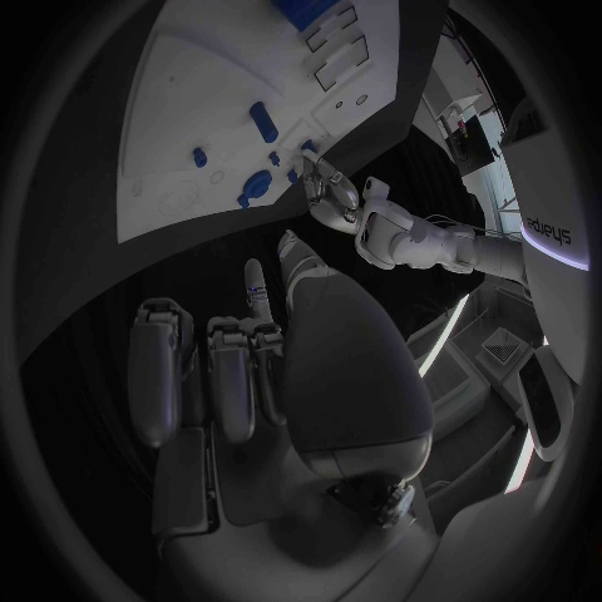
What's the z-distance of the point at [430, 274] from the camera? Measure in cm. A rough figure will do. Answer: 104
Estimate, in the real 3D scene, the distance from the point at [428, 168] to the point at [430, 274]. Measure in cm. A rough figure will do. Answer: 68
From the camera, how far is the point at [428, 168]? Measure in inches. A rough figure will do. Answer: 36
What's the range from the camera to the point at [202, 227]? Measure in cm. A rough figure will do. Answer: 32
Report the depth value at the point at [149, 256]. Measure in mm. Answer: 254
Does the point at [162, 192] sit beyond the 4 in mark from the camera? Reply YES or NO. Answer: YES
